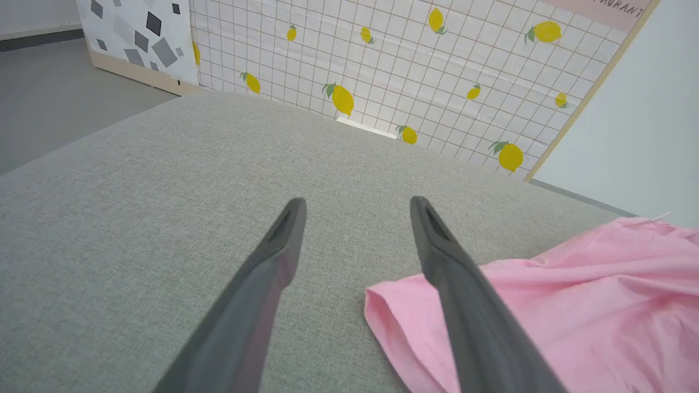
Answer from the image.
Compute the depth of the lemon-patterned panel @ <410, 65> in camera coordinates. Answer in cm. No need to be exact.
79 centimeters
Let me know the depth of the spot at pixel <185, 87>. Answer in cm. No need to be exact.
103 centimeters
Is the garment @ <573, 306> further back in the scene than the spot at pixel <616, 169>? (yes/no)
no
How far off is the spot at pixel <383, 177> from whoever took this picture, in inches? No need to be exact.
12 inches
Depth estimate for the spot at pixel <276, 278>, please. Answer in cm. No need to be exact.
7 centimeters
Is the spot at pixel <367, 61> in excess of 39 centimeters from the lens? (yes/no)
yes
